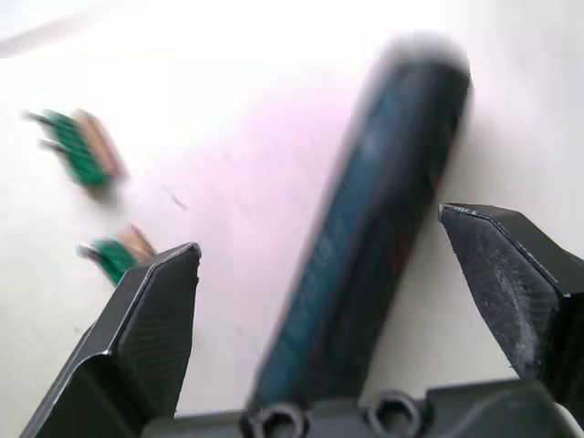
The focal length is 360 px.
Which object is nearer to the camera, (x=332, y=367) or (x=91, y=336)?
(x=91, y=336)

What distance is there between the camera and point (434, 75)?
0.127 m

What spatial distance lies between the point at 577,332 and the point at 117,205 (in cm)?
19.1

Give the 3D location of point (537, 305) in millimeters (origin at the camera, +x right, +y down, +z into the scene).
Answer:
(45, 16, 64)

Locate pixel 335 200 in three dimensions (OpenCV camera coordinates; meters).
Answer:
(0.016, -0.006, 0.132)

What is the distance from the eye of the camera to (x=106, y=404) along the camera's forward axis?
0.060m

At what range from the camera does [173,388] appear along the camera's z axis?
0.075m

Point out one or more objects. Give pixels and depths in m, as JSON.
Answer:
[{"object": "screwdriver", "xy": [366, 247], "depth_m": 0.118}]

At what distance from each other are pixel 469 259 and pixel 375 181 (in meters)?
0.046

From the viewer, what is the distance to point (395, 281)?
13.2 cm

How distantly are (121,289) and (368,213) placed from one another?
0.266 feet

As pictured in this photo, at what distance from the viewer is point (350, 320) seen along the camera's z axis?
0.116 metres

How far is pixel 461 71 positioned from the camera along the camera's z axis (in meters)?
0.131

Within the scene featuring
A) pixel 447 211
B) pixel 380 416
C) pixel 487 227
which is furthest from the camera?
pixel 447 211

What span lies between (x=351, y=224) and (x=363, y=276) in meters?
0.018

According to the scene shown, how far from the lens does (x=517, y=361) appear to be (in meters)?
0.071

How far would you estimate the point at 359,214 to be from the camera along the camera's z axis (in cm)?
12.4
